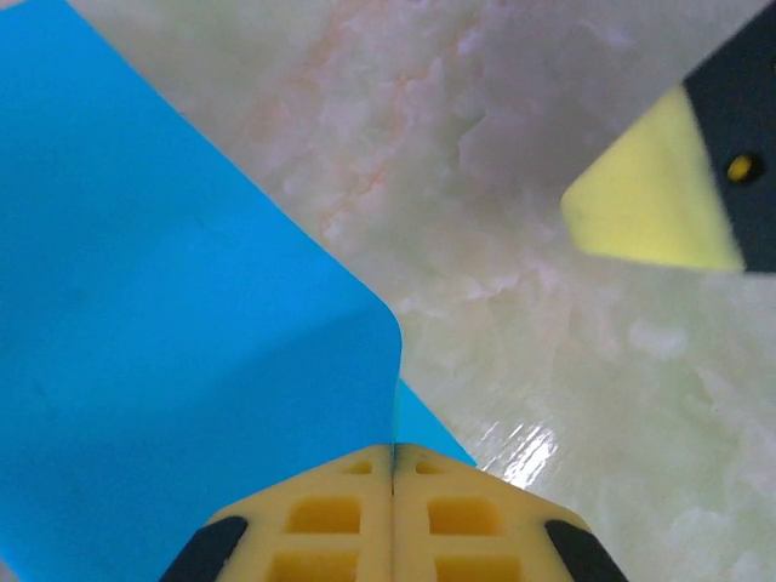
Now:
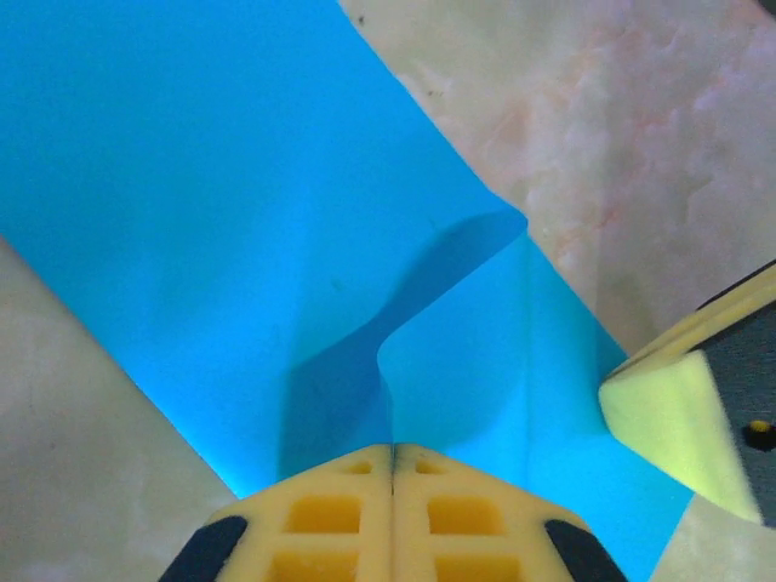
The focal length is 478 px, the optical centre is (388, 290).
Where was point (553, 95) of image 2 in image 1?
[301, 81]
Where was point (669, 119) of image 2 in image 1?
[431, 70]
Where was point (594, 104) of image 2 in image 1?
[347, 78]
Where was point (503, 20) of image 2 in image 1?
[239, 23]
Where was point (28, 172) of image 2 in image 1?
out of view
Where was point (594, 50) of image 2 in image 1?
[342, 25]
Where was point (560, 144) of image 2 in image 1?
[314, 126]
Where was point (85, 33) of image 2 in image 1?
out of view
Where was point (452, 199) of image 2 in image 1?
[206, 207]
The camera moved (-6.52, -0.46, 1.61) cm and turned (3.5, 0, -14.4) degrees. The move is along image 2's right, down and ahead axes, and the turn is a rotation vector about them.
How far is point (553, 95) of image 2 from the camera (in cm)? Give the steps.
In image 1: (301, 81)
Lens distortion: small
Corrected for the turn = (301, 81) rotated by (-3.5, 0, 14.4) degrees = (353, 100)
Shift in x = 353 - 553 = -200 px
Pixels from centre = 353 - 388 = -35 px
Depth = (focal length · move right - pixels from centre · move ahead) / shift = (478 · (-6.52) - (-35) · 1.61) / (-200) = (-3116.56 - (-56.35)) / (-200) = -3060.21 / (-200) = 15.3 cm
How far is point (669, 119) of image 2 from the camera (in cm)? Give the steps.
In image 1: (431, 70)
Lens distortion: small
Corrected for the turn = (431, 70) rotated by (-3.5, 0, 14.4) degrees = (478, 121)
Shift in x = 478 - 669 = -191 px
Pixels from centre = 478 - 388 = 90 px
Depth = (focal length · move right - pixels from centre · move ahead) / shift = (478 · (-6.52) - 90 · 1.61) / (-191) = (-3116.56 - 144.9) / (-191) = -3261.46 / (-191) = 17.1 cm
